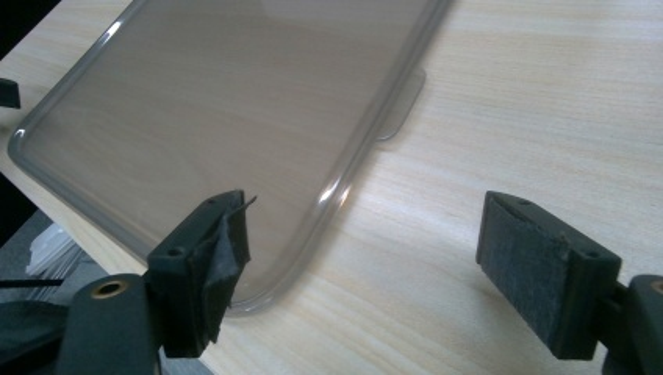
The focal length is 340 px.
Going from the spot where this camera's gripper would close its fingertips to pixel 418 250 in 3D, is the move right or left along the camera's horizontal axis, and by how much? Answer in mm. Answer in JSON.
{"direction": "right", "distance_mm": 25}

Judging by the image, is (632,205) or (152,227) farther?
(152,227)

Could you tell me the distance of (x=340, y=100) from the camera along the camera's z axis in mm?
178

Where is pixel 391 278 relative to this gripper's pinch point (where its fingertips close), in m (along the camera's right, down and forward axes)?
(0.014, 0.028, 0.016)

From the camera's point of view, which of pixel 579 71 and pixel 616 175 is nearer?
pixel 616 175

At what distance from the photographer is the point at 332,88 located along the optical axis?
184mm

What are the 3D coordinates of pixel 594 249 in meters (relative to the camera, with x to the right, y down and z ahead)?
(0.049, 0.012, 0.062)

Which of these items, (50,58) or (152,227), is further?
(50,58)

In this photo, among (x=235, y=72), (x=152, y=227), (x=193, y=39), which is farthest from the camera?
(x=193, y=39)

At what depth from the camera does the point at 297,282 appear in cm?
14.1

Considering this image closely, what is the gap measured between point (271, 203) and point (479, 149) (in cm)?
9.6

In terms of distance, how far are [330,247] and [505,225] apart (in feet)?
0.247

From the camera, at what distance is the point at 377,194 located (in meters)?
0.146

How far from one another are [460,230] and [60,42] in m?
0.431

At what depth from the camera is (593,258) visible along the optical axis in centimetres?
6.0

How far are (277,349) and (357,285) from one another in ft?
0.130

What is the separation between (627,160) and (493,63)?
0.067m

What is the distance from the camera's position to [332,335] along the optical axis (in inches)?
5.00

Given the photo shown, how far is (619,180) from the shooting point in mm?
117

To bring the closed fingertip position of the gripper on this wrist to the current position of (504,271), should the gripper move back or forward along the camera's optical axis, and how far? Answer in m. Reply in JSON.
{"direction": "back", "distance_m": 0.028}

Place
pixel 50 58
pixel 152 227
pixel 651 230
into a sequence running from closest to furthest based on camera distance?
pixel 651 230, pixel 152 227, pixel 50 58

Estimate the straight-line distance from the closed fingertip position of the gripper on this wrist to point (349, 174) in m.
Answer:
0.045

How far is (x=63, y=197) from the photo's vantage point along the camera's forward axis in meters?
0.224

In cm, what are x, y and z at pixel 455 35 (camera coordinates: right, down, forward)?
(6.3, -7.7, 17.1)

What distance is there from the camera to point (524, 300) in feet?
0.252

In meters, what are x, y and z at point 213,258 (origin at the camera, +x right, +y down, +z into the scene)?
(-0.026, 0.016, 0.074)

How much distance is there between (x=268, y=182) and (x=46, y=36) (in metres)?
0.383
